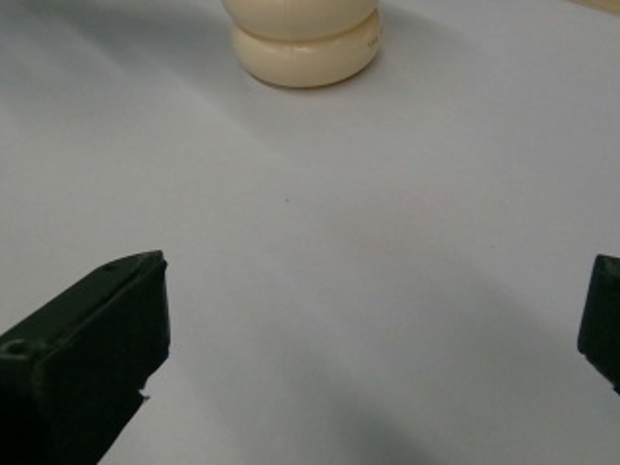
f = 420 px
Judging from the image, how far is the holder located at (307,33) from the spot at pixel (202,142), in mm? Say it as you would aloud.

Eighty-eight millimetres.

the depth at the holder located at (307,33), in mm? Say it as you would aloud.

Two hundred forty-two millimetres.

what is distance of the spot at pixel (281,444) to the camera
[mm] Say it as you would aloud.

One hundred fifty millimetres.

